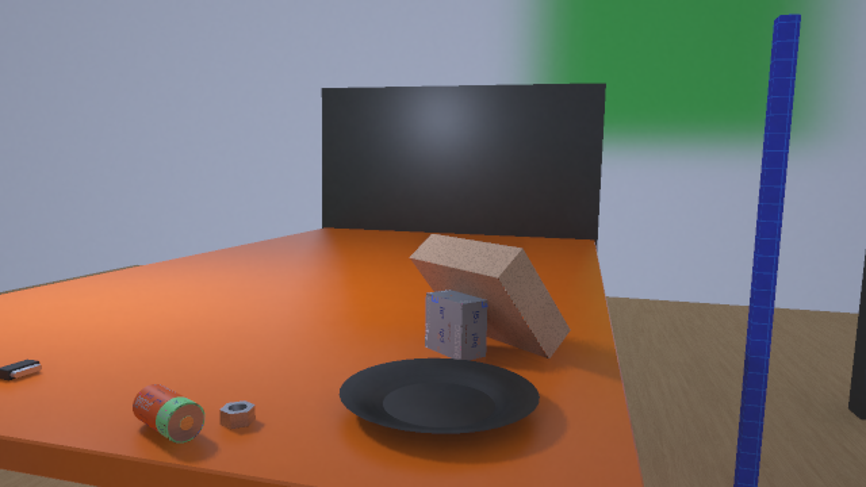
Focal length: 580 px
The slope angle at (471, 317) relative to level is 90 degrees.
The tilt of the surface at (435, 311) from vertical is 0 degrees.
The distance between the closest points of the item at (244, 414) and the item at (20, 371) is 25.8 centimetres.
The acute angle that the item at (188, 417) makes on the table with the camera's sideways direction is 40 degrees.
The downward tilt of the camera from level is 7 degrees.
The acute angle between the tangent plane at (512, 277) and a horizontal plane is 90 degrees.
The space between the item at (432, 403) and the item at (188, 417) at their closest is 11.3 centimetres.
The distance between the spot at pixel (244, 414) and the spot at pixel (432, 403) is 16.9 centimetres.
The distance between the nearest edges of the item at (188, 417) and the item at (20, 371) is 20.0 centimetres.
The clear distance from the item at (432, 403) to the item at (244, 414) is 7.4 centimetres.
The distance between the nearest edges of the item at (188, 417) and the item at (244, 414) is 1.9 centimetres.
